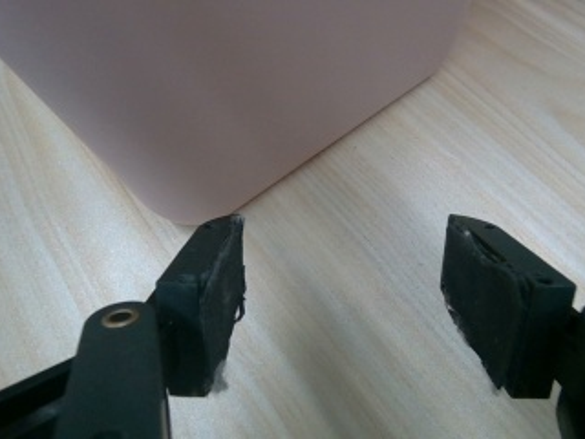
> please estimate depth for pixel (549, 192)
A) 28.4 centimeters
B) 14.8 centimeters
B
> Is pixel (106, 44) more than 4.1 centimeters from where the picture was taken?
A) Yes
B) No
A
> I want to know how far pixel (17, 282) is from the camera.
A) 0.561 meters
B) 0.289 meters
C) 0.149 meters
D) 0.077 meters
C
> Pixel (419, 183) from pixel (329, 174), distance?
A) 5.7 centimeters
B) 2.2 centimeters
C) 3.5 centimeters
C
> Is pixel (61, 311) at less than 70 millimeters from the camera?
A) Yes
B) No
B
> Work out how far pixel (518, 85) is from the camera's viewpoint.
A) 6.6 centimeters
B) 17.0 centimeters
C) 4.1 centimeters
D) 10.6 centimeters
B
